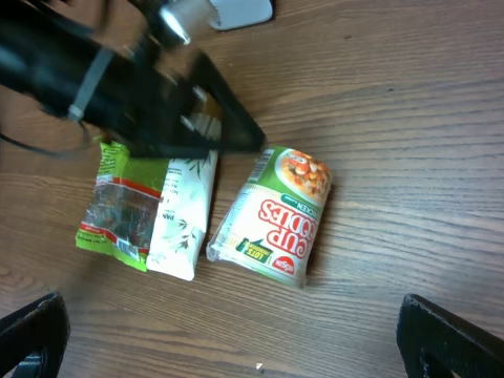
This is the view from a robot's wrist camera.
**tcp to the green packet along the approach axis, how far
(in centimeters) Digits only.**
28.8

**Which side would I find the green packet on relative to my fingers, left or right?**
left

